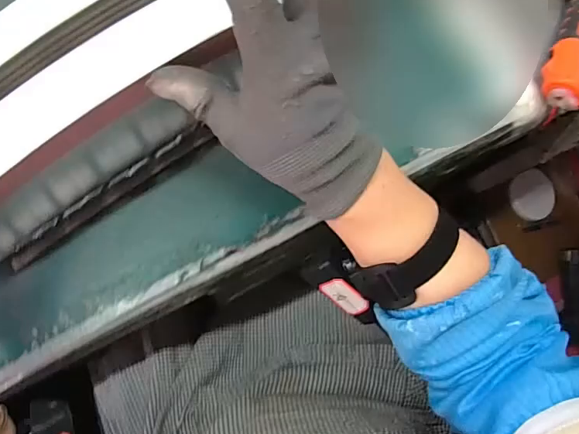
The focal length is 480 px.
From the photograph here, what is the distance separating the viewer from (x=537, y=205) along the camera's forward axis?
79.4 centimetres

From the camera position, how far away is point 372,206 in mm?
279

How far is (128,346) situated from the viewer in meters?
0.466

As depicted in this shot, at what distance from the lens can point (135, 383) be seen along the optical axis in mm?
445

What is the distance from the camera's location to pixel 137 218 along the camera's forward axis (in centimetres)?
35.7

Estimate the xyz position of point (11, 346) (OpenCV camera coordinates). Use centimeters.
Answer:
(-22.2, 10.0, 32.3)

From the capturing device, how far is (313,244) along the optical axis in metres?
0.377

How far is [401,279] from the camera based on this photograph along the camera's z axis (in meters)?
0.296

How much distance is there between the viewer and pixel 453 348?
0.290 m

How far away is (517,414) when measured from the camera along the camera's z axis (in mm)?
246

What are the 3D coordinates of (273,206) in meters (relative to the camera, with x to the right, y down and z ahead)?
(-0.012, -0.008, 0.359)

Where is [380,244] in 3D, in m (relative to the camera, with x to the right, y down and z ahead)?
(0.056, 0.016, 0.287)
